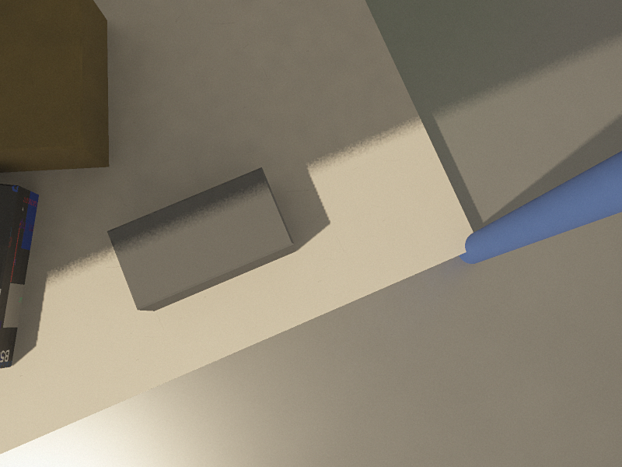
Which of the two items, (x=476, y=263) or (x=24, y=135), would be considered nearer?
(x=24, y=135)

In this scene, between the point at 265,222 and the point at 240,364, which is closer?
the point at 265,222

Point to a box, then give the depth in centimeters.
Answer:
[201,241], 26.2 centimeters

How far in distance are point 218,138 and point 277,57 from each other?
46 millimetres

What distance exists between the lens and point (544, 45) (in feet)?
1.044

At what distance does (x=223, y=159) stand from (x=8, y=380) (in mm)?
133

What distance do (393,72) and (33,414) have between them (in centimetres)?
21.8

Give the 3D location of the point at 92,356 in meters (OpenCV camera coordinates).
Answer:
(-0.094, 0.053, 0.285)

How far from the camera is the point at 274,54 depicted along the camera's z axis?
303 mm

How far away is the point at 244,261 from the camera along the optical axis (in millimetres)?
260

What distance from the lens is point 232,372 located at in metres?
0.299

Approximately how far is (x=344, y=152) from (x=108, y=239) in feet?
0.366

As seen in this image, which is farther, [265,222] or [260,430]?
[260,430]

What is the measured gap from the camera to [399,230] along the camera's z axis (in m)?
0.292

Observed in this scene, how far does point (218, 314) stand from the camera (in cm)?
28.7

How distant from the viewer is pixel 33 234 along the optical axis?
292mm

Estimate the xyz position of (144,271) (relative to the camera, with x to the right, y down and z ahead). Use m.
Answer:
(-0.066, 0.015, 0.260)

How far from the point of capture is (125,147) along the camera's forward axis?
297 millimetres
